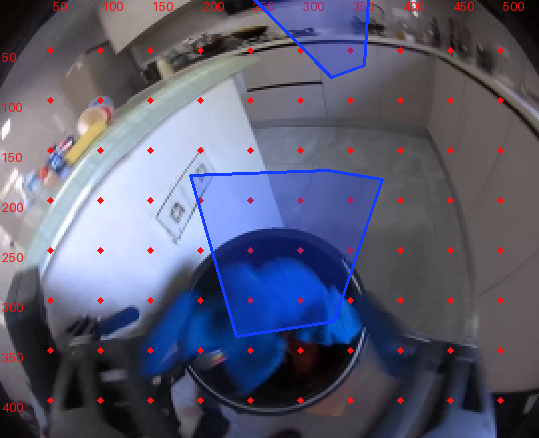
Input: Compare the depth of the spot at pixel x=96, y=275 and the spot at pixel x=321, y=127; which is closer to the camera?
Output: the spot at pixel x=96, y=275
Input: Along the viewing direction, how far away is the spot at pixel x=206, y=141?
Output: 40.4 cm
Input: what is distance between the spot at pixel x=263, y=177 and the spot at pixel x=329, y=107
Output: 112.2 cm
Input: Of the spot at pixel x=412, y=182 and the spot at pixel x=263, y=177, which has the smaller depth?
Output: the spot at pixel x=263, y=177
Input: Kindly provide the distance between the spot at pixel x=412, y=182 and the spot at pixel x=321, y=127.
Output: 87.8 cm
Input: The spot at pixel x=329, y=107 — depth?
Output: 137.6 cm
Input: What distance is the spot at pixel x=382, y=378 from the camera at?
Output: 58.0 cm
